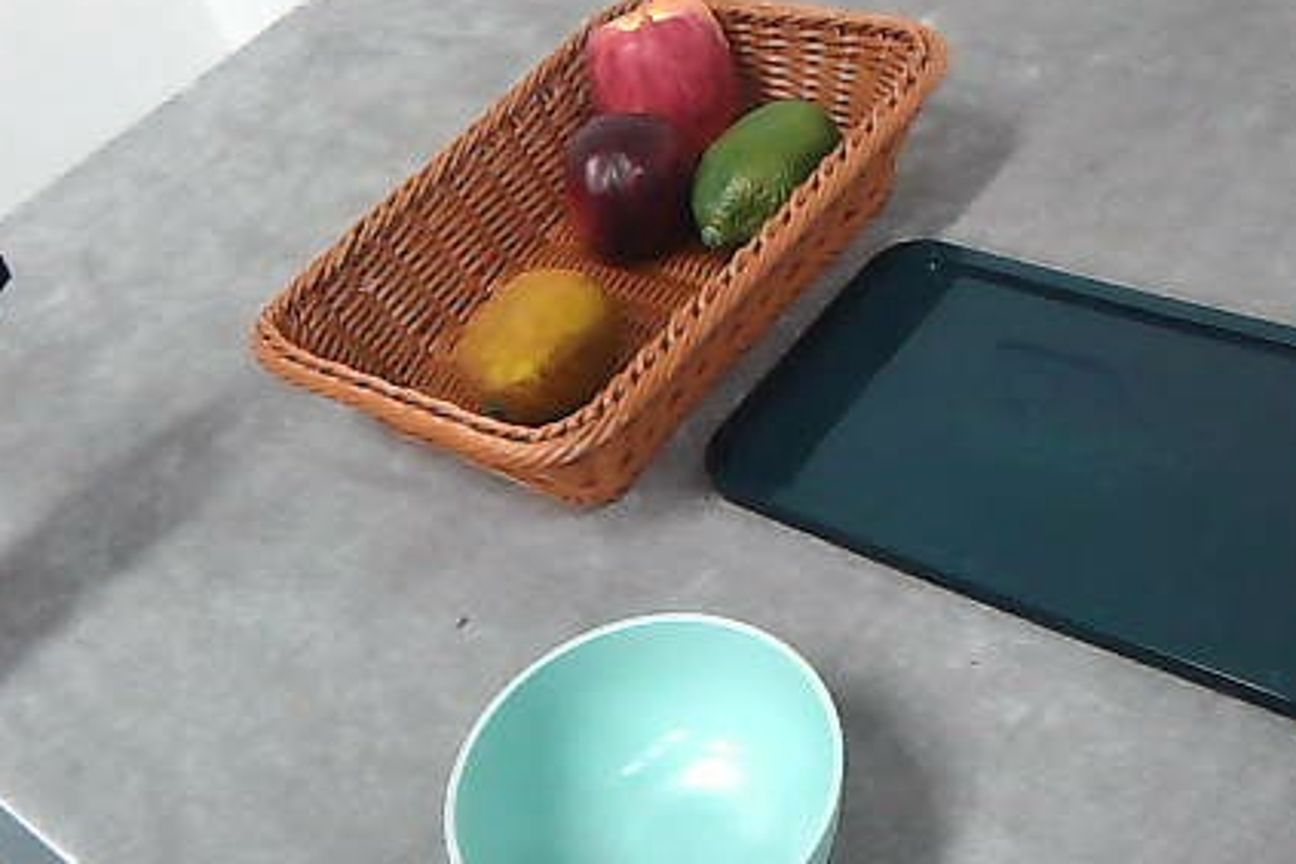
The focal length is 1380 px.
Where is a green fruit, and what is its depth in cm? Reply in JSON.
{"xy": [764, 166], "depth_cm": 58.3}
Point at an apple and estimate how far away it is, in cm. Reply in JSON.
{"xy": [660, 62], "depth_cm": 62.4}
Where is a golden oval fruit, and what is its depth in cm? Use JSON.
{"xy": [537, 338], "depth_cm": 54.7}
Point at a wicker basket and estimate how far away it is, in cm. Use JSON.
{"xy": [381, 314], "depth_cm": 61.5}
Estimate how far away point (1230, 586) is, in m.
0.460
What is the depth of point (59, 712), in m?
0.546
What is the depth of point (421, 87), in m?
0.805
